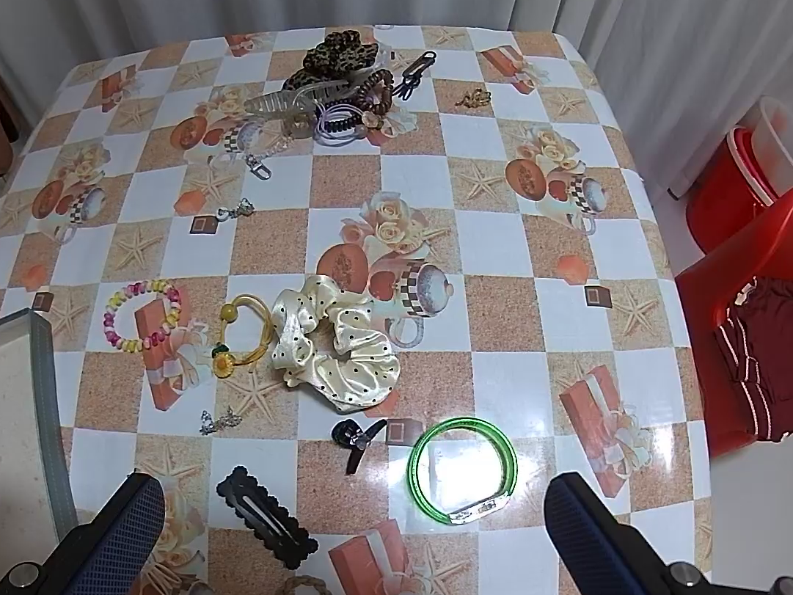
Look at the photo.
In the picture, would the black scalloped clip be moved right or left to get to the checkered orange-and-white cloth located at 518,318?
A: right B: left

A

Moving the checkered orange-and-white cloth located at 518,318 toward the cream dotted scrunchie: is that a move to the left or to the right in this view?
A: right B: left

B

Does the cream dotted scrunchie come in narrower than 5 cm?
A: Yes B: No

B

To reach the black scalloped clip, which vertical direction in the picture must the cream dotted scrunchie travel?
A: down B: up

A

